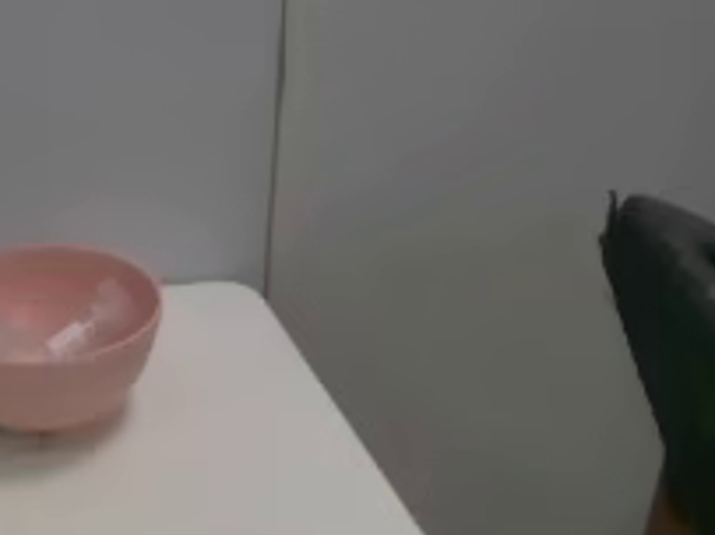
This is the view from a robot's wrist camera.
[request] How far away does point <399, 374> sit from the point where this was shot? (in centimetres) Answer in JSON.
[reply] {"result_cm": 96.1}
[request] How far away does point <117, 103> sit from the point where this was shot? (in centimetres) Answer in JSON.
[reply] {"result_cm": 76.2}
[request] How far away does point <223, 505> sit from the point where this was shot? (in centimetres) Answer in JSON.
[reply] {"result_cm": 62.1}
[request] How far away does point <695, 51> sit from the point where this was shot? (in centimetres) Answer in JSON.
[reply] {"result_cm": 92.4}
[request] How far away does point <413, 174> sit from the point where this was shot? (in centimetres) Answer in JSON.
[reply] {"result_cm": 87.7}
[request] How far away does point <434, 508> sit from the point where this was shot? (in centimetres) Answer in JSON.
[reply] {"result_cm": 104.9}
